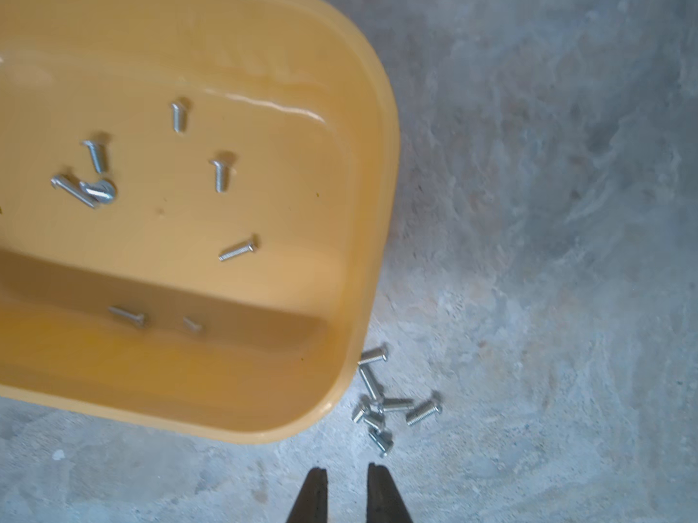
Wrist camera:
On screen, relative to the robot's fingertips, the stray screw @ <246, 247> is higher.
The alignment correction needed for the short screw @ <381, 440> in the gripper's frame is 2.1 centimeters right and 8.4 centimeters down.
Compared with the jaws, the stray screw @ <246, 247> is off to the left.
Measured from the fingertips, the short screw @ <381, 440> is 12.3 centimeters away.
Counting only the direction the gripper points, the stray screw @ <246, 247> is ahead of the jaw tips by 12.0 centimeters.
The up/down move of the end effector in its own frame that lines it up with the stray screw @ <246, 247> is 2.6 centimeters up.
